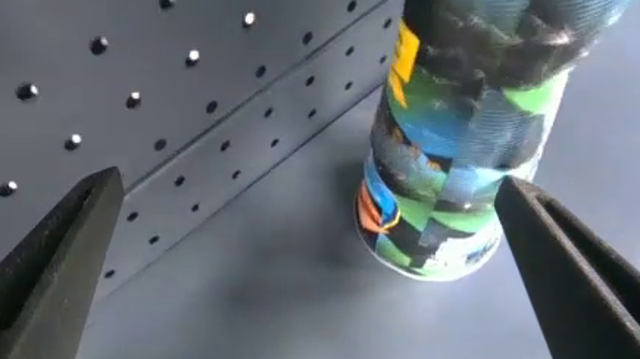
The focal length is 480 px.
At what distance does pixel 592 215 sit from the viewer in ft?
0.754

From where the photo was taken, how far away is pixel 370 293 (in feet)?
0.691

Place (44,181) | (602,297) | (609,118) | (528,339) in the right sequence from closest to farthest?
(602,297) → (44,181) → (528,339) → (609,118)

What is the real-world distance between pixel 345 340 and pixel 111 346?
0.337ft

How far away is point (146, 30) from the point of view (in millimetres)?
148

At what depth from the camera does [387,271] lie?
0.216 metres

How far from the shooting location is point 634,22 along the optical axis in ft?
0.966

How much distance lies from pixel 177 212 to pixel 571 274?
16.2 centimetres

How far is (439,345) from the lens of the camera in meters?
0.198

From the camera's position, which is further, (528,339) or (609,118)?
(609,118)

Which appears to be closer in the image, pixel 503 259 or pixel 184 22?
pixel 184 22

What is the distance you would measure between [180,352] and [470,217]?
0.130m

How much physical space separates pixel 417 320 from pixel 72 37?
0.165 meters

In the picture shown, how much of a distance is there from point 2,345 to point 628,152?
0.269 metres

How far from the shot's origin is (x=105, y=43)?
141mm

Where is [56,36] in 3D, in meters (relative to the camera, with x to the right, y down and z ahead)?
(-0.072, -0.039, 0.128)

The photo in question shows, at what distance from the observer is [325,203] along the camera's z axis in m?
0.236

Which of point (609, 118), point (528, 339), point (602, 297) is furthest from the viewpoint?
point (609, 118)

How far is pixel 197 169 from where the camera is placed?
207mm

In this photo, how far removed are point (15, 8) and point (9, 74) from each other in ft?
0.060

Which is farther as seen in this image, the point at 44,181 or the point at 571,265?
the point at 44,181

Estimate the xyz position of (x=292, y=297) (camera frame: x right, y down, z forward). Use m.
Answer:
(-0.012, 0.052, 0.210)

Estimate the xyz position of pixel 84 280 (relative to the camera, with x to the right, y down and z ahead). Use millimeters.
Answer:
(-51, 22, 99)
